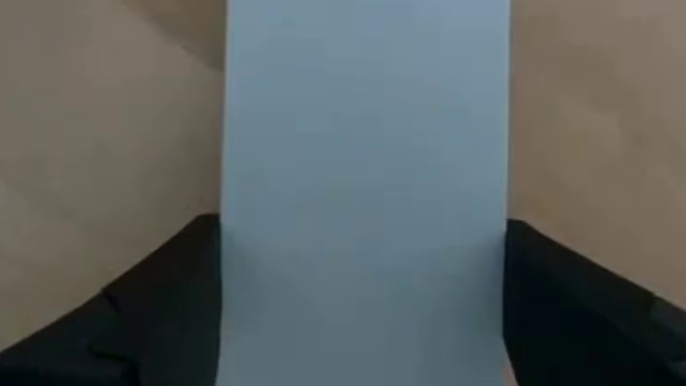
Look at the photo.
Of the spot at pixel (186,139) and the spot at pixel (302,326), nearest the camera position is the spot at pixel (302,326).
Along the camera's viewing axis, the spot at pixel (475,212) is 10.4cm out.
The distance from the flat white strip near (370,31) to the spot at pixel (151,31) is 5.2cm.
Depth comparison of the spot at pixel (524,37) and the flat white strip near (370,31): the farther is the spot at pixel (524,37).
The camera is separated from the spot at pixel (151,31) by 12.3cm.
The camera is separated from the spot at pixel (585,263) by 8.8cm.
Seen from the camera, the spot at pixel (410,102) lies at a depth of 10.2cm.
